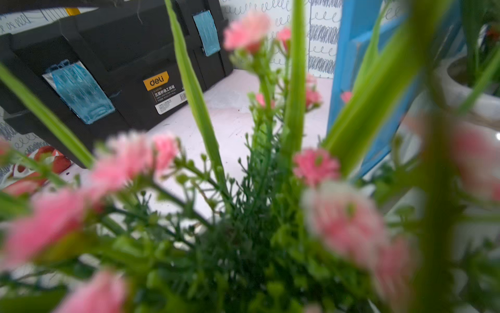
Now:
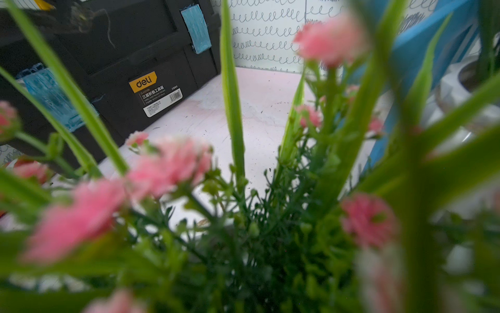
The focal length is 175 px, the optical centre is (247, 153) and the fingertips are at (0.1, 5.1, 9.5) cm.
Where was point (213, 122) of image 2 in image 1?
[221, 119]
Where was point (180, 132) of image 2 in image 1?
[189, 128]
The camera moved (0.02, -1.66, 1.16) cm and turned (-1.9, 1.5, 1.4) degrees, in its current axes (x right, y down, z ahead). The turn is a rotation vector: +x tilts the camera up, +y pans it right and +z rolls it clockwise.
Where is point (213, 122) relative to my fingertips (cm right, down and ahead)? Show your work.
In image 1: (221, 119)
Lens distortion: small
With the camera's turn undone = (221, 119) rotated by (1.9, -1.5, -1.4) degrees = (215, 113)
Disparity in y = 113 - 122 = -9 px, too small to triangulate
Estimated depth ≈ 31.6 cm
Right of the camera ≈ -6.0 cm
Down from the camera ≈ -5.3 cm
Offset = (right, down, depth) - fingertips = (-6.0, -5.3, 31.6) - (0.1, 5.1, 9.5) = (-6.1, -10.4, 22.1) cm
Would closing now pinch that exact spot? no
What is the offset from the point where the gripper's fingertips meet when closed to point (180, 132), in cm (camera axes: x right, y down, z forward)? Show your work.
In image 1: (189, 128)
Lens distortion: small
With the camera's turn undone = (189, 128) rotated by (1.9, -1.5, -1.4) degrees = (183, 123)
Disparity in y = 123 - 132 = -9 px, too small to triangulate
Estimated depth ≈ 31.5 cm
Right of the camera ≈ -12.0 cm
Down from the camera ≈ -3.6 cm
Offset = (right, down, depth) - fingertips = (-12.0, -3.6, 31.5) - (0.1, 5.1, 9.5) = (-12.1, -8.7, 22.0) cm
Would closing now pinch that exact spot? no
